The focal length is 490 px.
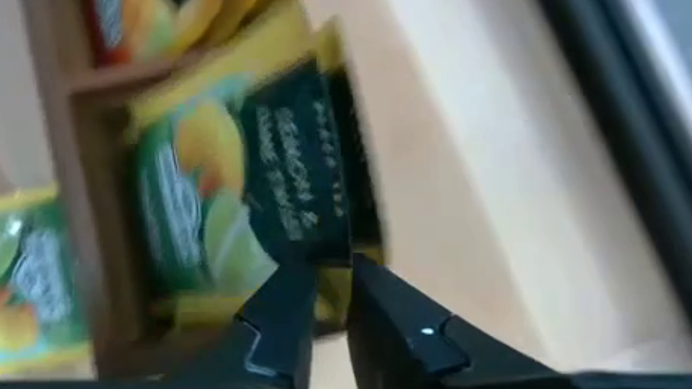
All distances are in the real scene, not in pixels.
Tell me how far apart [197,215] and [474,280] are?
0.113 metres

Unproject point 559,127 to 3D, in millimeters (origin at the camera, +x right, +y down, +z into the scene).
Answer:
(80, -25, 197)

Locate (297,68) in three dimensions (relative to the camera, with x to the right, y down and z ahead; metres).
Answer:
(-0.010, -0.026, 0.103)

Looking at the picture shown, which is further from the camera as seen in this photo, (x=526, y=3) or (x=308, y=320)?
(x=526, y=3)

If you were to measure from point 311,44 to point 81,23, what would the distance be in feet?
0.238

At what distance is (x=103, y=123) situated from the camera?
0.411ft

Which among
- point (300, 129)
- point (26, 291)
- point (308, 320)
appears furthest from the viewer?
point (26, 291)

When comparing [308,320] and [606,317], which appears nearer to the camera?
[308,320]

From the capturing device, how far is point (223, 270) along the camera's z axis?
11.4 centimetres

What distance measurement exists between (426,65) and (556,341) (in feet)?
0.373

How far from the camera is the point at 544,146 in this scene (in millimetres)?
196

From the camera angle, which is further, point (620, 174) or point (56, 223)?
point (620, 174)

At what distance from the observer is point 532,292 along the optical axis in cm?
19.1

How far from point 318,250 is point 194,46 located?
2.55 inches

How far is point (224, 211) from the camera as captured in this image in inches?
4.42

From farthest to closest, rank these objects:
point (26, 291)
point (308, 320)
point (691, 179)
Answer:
1. point (691, 179)
2. point (26, 291)
3. point (308, 320)

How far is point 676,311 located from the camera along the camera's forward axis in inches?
7.68

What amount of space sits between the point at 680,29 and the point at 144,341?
221 mm

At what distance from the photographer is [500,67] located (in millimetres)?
196

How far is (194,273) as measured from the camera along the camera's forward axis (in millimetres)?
118

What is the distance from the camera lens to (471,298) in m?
0.188

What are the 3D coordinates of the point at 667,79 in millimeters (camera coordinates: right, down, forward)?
(113, -41, 187)

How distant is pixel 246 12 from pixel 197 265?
2.57 inches
